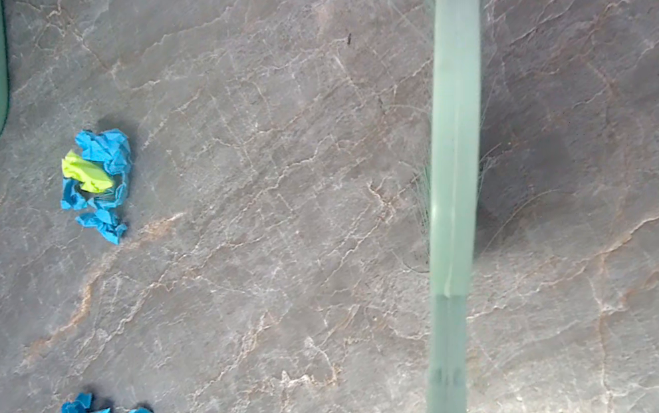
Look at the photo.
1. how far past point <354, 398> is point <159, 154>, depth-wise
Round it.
8 cm
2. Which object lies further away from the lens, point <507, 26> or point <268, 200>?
point <268, 200>
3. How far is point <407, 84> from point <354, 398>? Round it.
15 cm
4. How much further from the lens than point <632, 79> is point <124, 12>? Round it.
16 cm
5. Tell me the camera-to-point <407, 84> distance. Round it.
23 cm
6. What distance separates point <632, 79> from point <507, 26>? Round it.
6 cm
